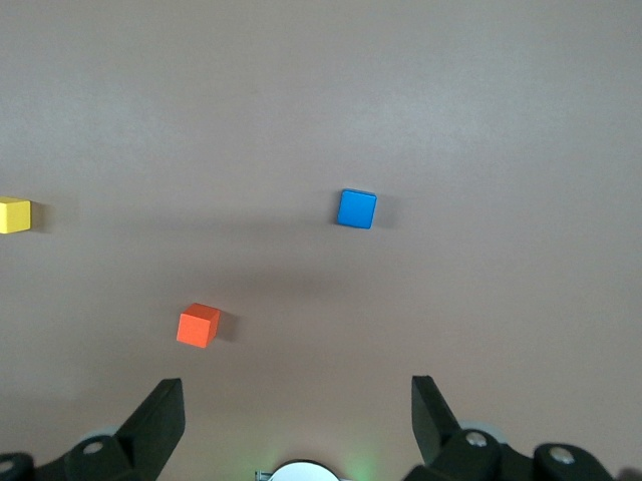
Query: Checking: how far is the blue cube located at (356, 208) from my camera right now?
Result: 55.9 cm
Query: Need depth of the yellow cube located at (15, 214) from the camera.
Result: 62.7 cm
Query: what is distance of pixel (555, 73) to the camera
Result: 54.1 cm
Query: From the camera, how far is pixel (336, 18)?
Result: 55.4 cm
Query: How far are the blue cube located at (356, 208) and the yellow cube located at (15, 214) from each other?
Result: 55.4 cm
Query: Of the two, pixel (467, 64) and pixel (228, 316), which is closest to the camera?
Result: Pixel (467, 64)
